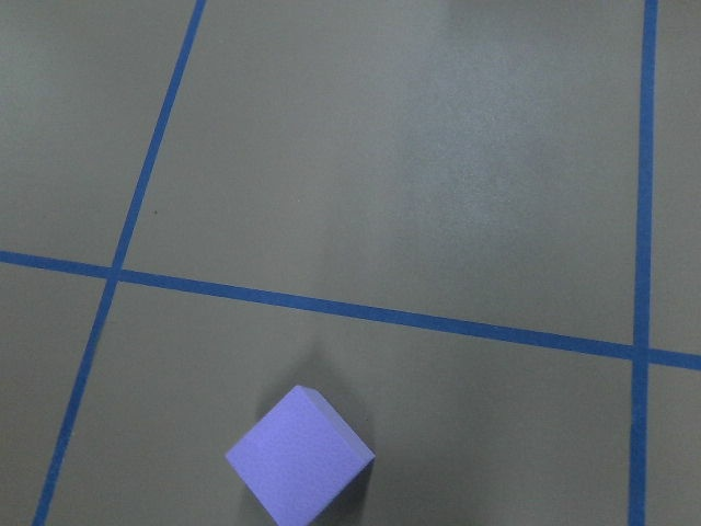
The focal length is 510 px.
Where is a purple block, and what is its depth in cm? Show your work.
Location: (300, 455)
Edges: (260, 419), (334, 496)
Size in the image = sqrt((334 - 260)^2 + (496 - 419)^2) = 107 px
True size: about 6.2 cm
Distance from the camera = focal length * true size / size in the image = 510 * 6.2 / 107 = 29.6 cm
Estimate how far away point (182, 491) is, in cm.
36.1
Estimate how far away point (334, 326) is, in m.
0.38
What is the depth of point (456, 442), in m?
0.34
